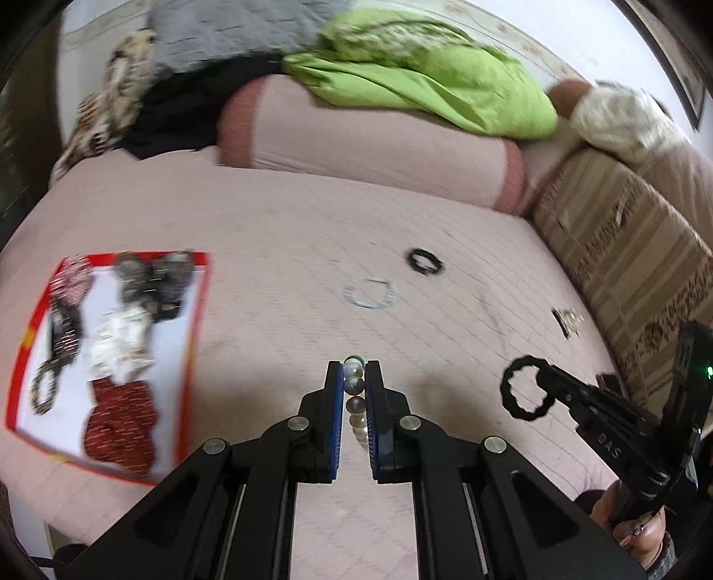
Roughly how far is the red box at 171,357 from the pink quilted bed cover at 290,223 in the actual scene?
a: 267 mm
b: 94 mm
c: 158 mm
a: 267 mm
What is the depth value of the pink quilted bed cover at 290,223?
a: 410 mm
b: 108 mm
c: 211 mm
a: 410 mm
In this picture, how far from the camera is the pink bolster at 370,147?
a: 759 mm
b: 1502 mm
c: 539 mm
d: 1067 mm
c: 539 mm
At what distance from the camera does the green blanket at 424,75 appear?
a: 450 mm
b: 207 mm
a: 450 mm
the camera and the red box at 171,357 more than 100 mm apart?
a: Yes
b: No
a: Yes
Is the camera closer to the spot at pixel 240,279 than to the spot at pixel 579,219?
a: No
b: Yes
b: Yes
